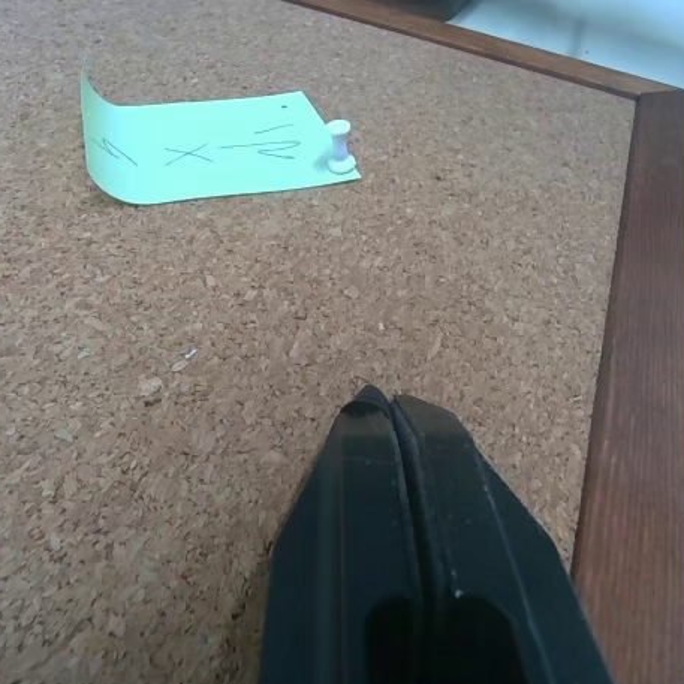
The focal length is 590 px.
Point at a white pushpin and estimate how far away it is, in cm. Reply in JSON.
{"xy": [342, 148], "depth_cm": 15.6}
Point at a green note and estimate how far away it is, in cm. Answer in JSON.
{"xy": [199, 142], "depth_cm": 16.2}
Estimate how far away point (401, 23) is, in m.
0.238
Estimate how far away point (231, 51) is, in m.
0.203
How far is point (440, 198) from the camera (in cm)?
15.9
